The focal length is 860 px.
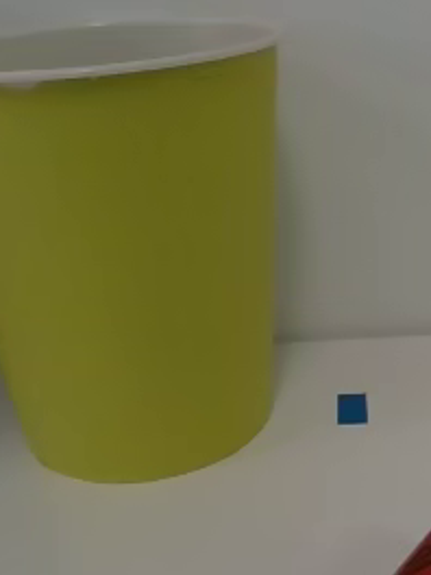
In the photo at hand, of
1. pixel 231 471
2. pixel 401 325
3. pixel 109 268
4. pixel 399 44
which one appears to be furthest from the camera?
pixel 401 325

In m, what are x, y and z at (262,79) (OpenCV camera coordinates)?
(0.025, -0.104, 0.444)

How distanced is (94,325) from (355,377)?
212 millimetres

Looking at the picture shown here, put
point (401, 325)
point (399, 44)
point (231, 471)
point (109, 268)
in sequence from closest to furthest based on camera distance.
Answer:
point (109, 268) → point (231, 471) → point (399, 44) → point (401, 325)

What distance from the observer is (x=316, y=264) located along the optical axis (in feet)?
2.053

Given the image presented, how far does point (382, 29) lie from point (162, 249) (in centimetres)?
23.3

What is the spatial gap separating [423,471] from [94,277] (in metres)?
0.210

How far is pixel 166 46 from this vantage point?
561 mm

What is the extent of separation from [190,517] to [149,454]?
0.047 metres

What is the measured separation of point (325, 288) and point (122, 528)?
0.255 m

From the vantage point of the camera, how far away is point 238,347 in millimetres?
490

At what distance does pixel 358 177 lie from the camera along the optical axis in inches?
23.55

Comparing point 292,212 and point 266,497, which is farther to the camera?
point 292,212

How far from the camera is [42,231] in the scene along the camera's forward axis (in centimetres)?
42.4

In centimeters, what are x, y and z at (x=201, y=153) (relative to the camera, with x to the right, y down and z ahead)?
(-0.6, -6.3, 42.3)

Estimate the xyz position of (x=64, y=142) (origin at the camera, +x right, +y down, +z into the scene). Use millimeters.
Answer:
(-66, -63, 399)

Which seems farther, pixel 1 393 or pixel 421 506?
pixel 1 393

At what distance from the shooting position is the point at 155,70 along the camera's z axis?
0.392m

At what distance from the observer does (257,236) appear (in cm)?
48.1

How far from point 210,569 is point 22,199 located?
198 millimetres

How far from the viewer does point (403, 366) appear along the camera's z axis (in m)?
0.592

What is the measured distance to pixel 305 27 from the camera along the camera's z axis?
0.562m
